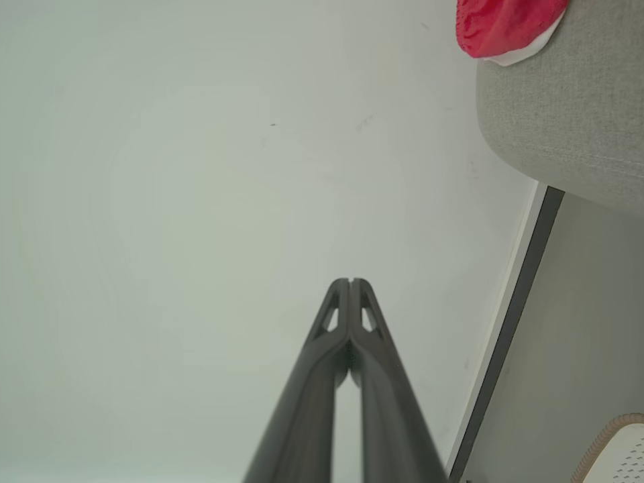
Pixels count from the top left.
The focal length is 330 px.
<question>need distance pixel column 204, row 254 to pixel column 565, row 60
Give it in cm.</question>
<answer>66.1 centimeters</answer>
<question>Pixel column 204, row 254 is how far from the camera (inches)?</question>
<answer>27.8 inches</answer>
